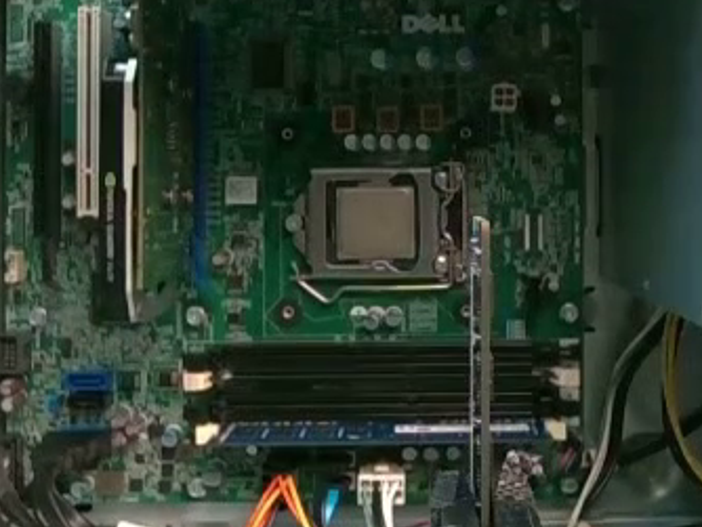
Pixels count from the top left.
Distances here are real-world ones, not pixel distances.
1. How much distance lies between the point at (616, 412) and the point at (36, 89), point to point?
about 277 mm
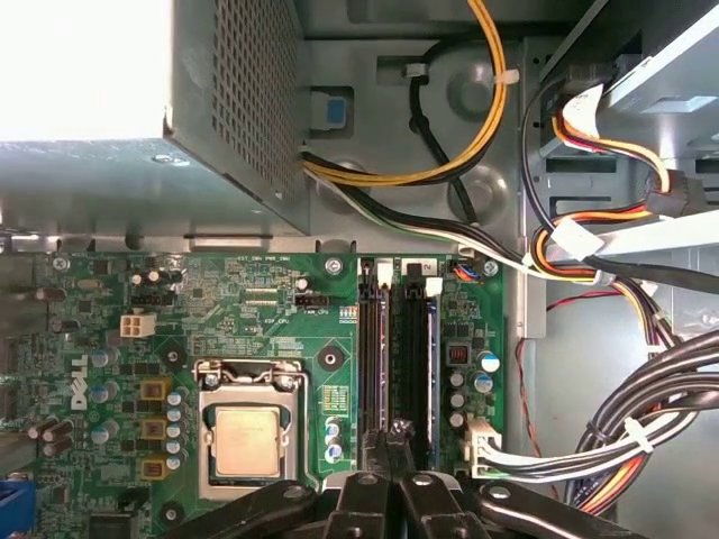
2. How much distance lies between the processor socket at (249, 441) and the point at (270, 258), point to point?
about 85 mm
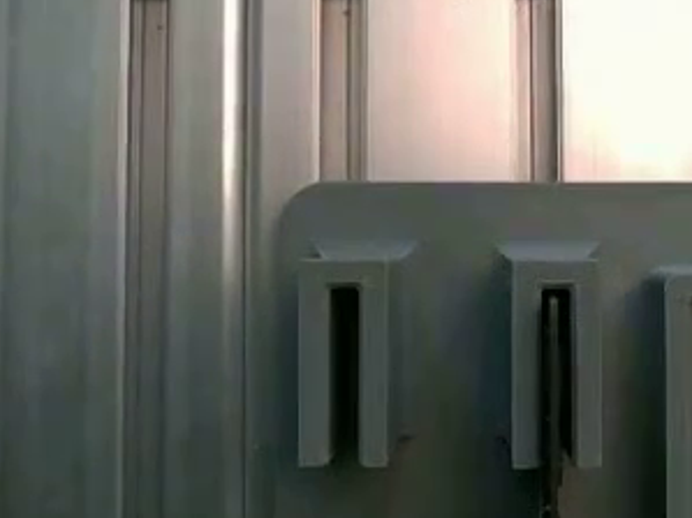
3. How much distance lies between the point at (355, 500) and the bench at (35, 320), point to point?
about 74 mm
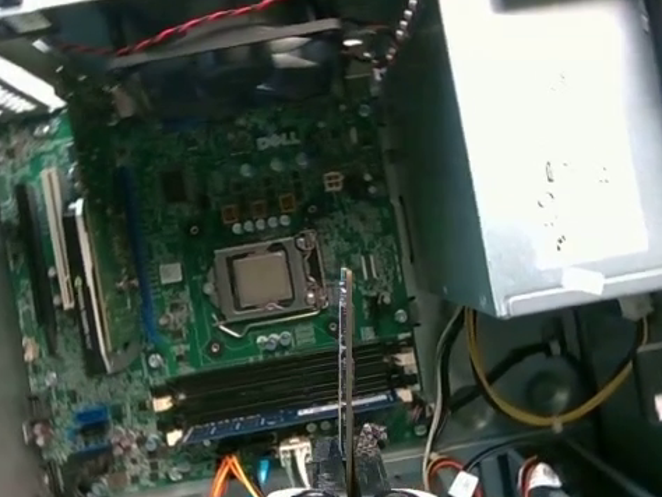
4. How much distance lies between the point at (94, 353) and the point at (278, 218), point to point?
about 134 mm
